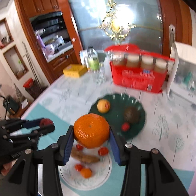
Question: How far back from the lens is the small orange @ column 86, row 173, in cm?
Answer: 21.9

Question: checking depth order, the spot at pixel column 28, row 107 or the white plate @ column 67, row 176 nearer the camera?
Answer: white plate @ column 67, row 176

Question: Find the distance between the brown banana @ column 85, row 157 and the camera. Give it in cm.
Answer: 25.9

Question: Need to know if the spot at pixel column 25, row 61 is further from the camera than the spot at pixel column 122, row 158. Write 1 for yes and 0 for no.
Answer: 1

Question: How much is the distance from the brown banana @ column 85, row 157 to the white plate @ column 67, row 176, in cm?
Answer: 11.8

Question: I need to know: is the spot at pixel column 148, row 68 nearer the camera than the spot at pixel column 64, row 62 is? Write 1 for yes and 0 for no.
Answer: 1

